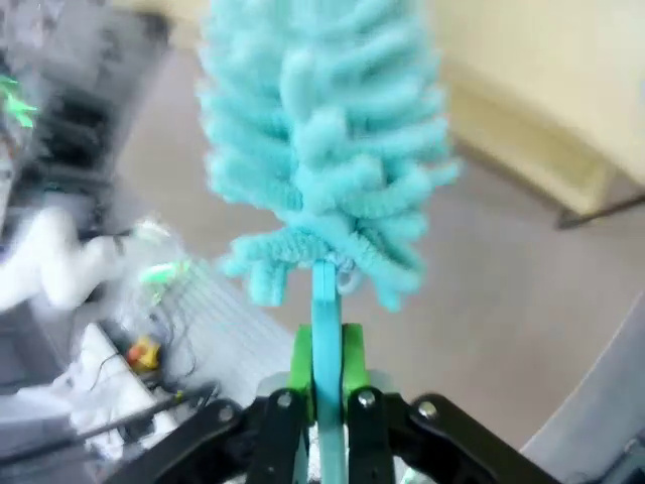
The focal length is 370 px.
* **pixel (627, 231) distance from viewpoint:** 43 centimeters.
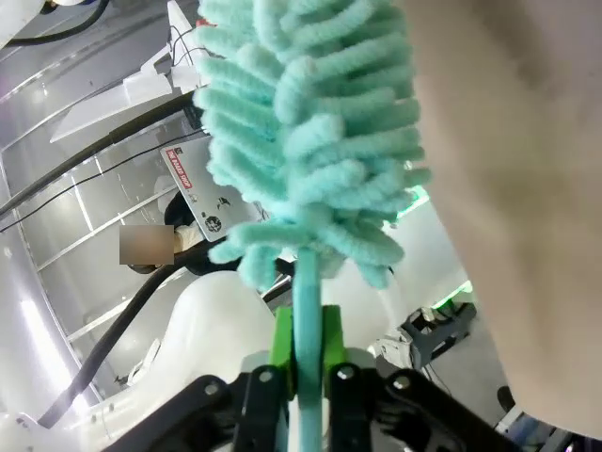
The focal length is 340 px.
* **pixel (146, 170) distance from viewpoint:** 274 centimeters.
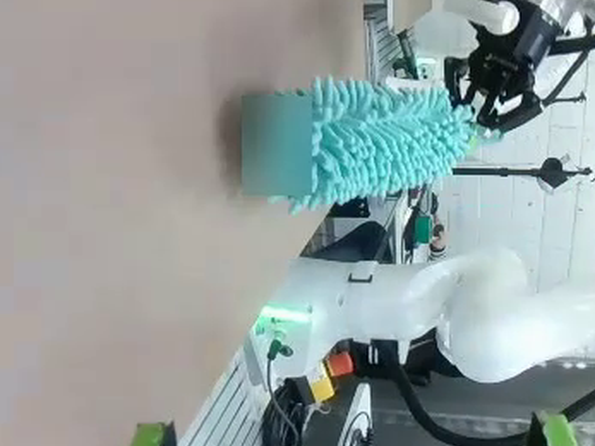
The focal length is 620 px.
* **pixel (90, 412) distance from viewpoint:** 31 centimeters.
